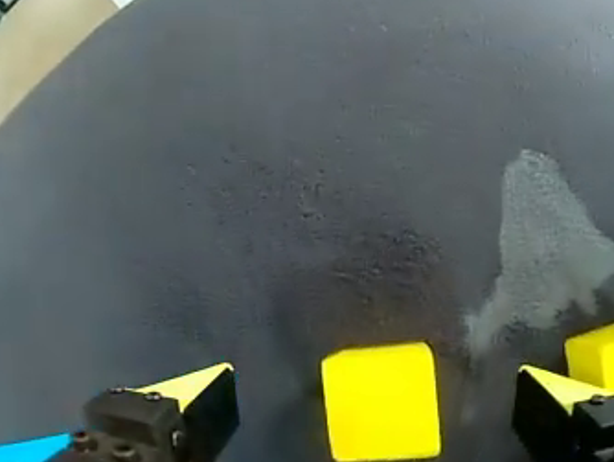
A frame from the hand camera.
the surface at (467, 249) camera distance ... 125 mm
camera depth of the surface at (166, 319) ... 148 mm
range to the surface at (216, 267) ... 147 mm
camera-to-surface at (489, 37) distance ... 140 mm
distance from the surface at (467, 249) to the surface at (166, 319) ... 119 mm
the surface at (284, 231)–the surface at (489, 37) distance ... 121 mm
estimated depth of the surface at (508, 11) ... 141 mm
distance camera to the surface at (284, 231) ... 143 mm
